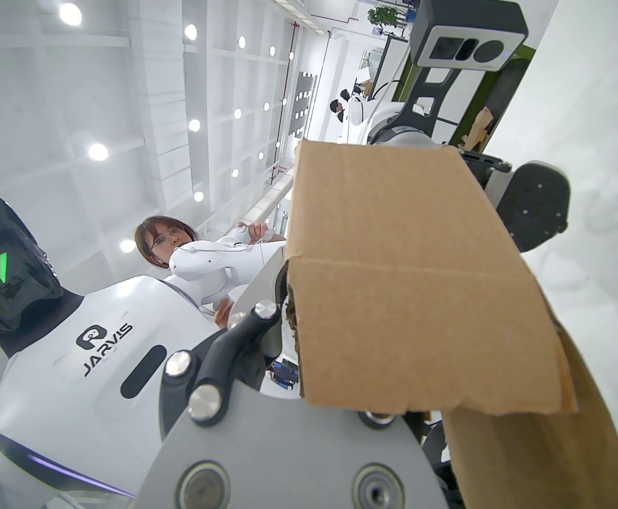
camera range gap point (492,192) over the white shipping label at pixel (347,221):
No white shipping label in view.
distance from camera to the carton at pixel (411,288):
0.06m.
